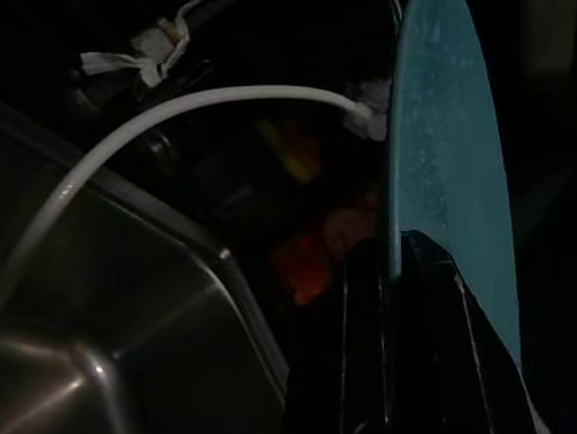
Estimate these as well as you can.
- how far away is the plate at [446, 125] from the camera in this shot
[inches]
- I'd estimate 7.2 in.
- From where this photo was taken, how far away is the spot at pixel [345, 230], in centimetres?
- It's 69.1 cm away.
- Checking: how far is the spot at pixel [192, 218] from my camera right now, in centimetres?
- Maybe 59.1 cm.
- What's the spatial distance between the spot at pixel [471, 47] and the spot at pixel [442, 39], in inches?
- 1.6 in or so.
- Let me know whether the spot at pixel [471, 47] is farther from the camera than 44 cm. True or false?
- false
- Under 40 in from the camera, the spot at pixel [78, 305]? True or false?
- true
